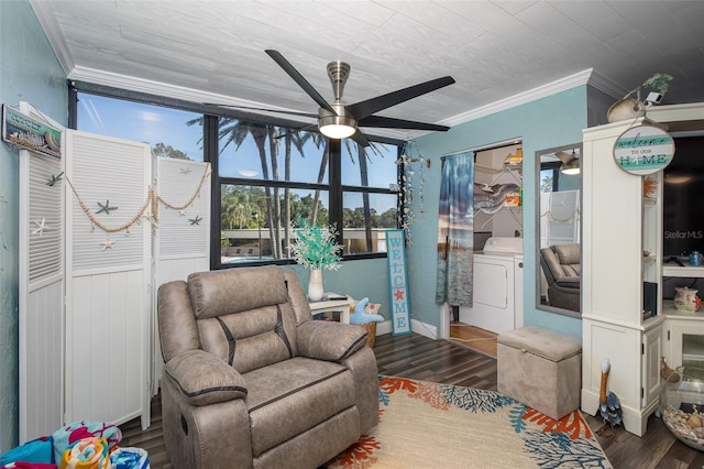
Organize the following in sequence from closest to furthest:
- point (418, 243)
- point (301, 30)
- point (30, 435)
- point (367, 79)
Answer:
point (30, 435) < point (301, 30) < point (367, 79) < point (418, 243)

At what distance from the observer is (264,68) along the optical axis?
257cm

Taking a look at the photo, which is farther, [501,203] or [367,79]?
[501,203]

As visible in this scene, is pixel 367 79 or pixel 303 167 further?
pixel 303 167

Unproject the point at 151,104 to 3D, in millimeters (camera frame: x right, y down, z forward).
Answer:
(-1727, -1121, 2895)

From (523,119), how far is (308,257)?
238 centimetres

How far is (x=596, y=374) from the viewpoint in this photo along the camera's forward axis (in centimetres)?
240

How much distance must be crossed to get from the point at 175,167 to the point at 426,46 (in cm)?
215

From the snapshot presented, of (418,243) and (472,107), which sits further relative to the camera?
(418,243)

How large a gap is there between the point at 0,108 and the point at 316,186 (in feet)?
8.52

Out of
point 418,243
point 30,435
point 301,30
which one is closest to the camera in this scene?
point 30,435

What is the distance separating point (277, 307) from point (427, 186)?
2.56 metres

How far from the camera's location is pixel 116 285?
2.22m

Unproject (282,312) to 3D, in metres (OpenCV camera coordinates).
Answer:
(-0.50, 0.55, 2.39)

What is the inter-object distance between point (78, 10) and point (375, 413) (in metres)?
2.91

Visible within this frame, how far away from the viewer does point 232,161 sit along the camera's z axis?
3299mm

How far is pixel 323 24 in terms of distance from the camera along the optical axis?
2.01 m

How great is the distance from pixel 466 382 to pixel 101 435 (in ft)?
8.52

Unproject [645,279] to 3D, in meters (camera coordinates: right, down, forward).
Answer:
(2.22, 0.34, 2.54)

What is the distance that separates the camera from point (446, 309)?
399 cm

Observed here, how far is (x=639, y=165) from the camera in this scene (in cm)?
217

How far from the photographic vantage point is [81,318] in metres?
2.07

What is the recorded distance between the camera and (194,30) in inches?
81.6
